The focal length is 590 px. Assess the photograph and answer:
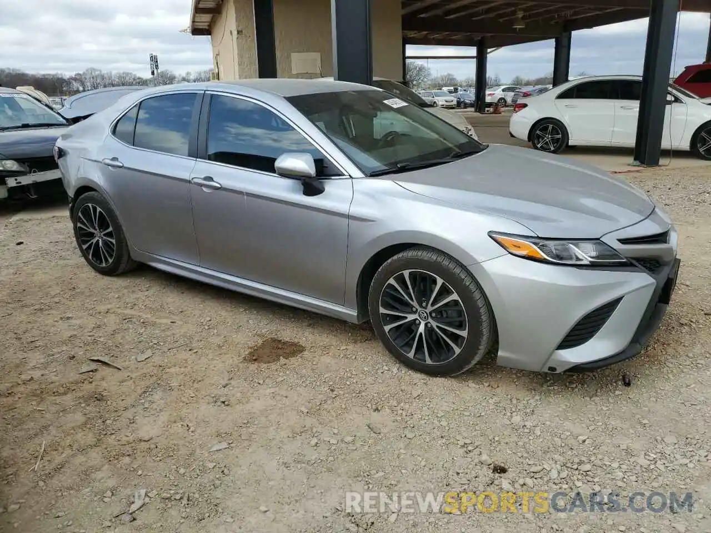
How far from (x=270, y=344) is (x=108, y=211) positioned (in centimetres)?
196

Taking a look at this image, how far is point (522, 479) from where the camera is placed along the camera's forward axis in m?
2.49

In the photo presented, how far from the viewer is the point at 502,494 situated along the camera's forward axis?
7.91 ft

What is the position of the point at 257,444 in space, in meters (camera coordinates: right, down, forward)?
(-0.46, 0.84, 2.77)

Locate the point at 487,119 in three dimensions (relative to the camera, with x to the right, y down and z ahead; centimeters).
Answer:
(561, -627, 2503)

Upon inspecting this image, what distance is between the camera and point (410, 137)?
3961 mm

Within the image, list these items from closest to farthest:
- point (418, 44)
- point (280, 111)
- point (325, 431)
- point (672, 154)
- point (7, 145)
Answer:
point (325, 431)
point (280, 111)
point (7, 145)
point (672, 154)
point (418, 44)

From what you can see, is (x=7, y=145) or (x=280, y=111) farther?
(x=7, y=145)

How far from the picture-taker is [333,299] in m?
3.53

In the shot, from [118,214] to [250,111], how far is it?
5.12 ft

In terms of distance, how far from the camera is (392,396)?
313 centimetres

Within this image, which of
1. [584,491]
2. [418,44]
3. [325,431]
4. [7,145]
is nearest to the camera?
[584,491]

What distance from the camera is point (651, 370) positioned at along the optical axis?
3.27 metres

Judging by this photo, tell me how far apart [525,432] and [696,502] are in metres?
0.73

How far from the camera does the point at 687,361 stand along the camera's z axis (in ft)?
11.0

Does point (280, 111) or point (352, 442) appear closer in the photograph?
point (352, 442)

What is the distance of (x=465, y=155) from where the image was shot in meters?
3.96

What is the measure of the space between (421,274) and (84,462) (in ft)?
6.10

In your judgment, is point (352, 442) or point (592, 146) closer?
point (352, 442)

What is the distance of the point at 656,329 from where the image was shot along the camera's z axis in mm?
3055

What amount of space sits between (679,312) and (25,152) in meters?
7.53

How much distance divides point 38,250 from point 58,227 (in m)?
1.01

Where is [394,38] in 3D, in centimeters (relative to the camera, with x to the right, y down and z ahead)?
(98, -576, 1488)
